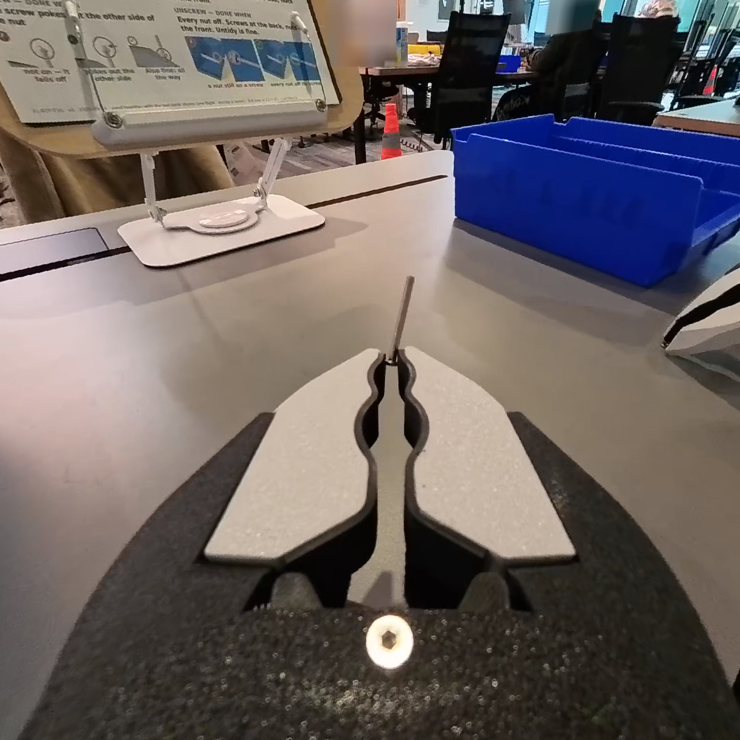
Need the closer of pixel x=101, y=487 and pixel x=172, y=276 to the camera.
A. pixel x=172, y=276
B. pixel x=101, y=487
B. pixel x=101, y=487

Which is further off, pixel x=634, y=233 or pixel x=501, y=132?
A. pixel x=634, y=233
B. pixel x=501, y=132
B. pixel x=501, y=132

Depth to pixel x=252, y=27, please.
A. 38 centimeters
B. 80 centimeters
A. 38 centimeters

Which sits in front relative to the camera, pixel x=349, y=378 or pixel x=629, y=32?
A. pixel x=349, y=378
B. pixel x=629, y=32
A. pixel x=349, y=378

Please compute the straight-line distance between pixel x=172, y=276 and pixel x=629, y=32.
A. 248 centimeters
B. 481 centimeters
A. 248 centimeters

